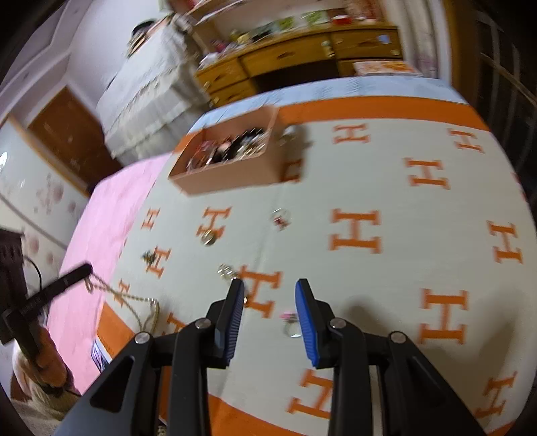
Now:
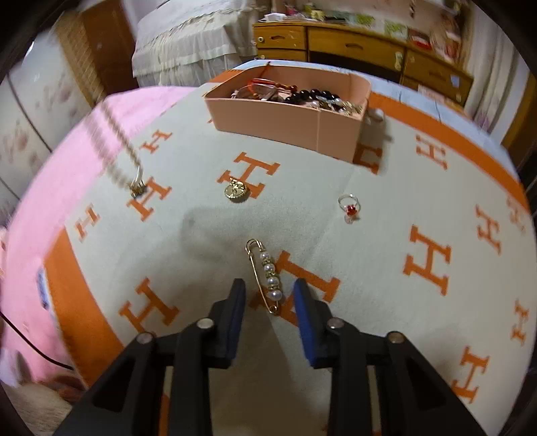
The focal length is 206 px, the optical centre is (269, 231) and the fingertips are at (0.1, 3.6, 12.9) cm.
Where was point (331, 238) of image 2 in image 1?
[270, 246]
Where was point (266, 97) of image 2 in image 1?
[211, 156]
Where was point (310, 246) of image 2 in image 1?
[257, 256]
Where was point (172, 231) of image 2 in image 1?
[177, 279]
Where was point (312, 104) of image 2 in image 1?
[241, 150]
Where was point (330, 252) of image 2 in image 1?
[271, 255]
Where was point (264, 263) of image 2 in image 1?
[233, 277]
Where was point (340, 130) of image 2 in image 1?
[258, 166]
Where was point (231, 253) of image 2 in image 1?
[213, 279]
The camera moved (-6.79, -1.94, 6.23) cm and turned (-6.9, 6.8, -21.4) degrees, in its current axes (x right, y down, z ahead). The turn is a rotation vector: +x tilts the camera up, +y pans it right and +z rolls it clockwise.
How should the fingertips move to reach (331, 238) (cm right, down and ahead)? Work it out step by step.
Same point in image 1: (270, 246)
Lens distortion: small
Without the rotation = (270, 246) rotated by (6.9, -6.8, 21.4) degrees = (245, 217)
Shift in x = 245 − 331 = -86 px
Pixels from centre = 245 − 269 = -24 px
Depth = (focal length × move right − pixels from centre × move ahead) ÷ shift = (206 × (-6.79) − (-24) × 6.23) ÷ (-86) = (-1398.74 − (-149.52)) ÷ (-86) = -1249.22 ÷ (-86) = 14.5 cm
Right of the camera ≈ 4.5 cm
Down from the camera ≈ 0.6 cm
Offset = (right, down, depth) − fingertips = (4.5, 0.6, 14.5) − (0.1, 3.6, 12.9) = (4.4, -3.0, 1.6) cm
Between the fingers? no
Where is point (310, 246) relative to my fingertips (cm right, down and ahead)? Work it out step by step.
Same point in image 1: (257, 256)
Lens distortion: small
Without the rotation = (257, 256) rotated by (6.9, -6.8, 21.4) degrees = (229, 221)
Shift in x = 229 − 310 = -81 px
Pixels from centre = 229 − 269 = -40 px
Depth = (focal length × move right − pixels from centre × move ahead) ÷ shift = (206 × (-6.79) − (-40) × 6.23) ÷ (-81) = (-1398.74 − (-249.2)) ÷ (-81) = -1149.54 ÷ (-81) = 14.2 cm
Right of the camera = (x − centre x) × depth ÷ focal length = (310 − 269) × 14.2 ÷ 206 = 2.8 cm
Down from the camera = (y − centre y) × depth ÷ focal length = (246 − 231) × 14.2 ÷ 206 = 1.0 cm
Offset = (right, down, depth) − fingertips = (2.8, 1.0, 14.2) − (0.1, 3.6, 12.9) = (2.7, -2.6, 1.3) cm
Between the fingers? no
